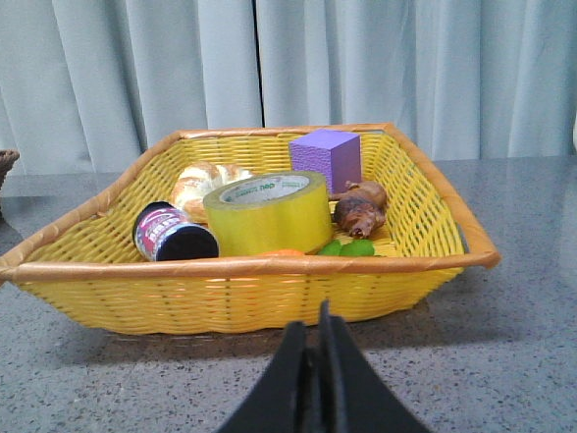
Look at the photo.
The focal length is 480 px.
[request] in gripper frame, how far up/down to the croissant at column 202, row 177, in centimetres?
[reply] Down 5.9 cm.
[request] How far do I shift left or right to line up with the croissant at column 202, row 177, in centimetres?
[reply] Left 11.4 cm.
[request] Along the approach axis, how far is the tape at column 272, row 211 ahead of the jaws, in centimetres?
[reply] 26.3 cm.
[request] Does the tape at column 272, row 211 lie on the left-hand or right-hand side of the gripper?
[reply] Left.
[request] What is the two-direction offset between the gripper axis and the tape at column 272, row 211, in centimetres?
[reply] Left 3.3 cm; down 5.4 cm.
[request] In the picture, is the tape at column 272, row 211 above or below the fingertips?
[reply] Above.
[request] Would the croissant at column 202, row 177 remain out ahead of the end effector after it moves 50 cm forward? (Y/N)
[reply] N.
